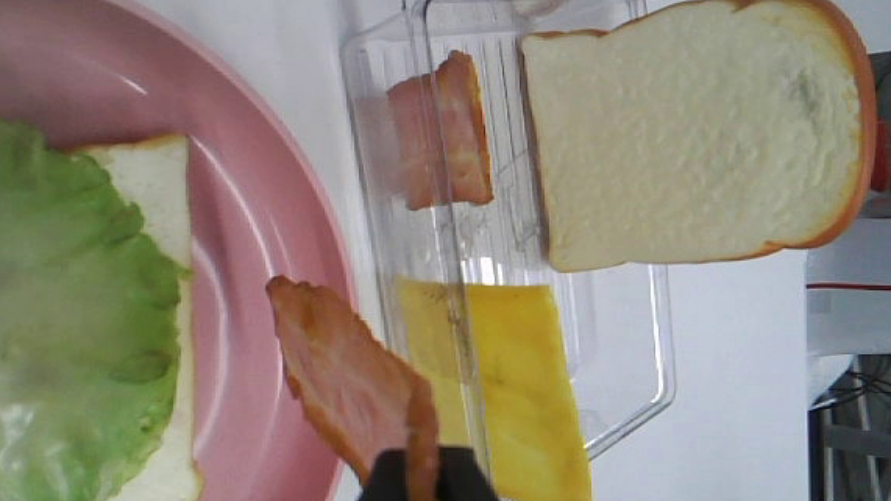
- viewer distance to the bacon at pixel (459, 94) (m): 0.229
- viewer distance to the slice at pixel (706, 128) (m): 0.303
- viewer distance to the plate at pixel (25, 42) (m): 0.200
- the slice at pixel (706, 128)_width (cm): 13.2
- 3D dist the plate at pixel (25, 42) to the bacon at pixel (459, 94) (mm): 117
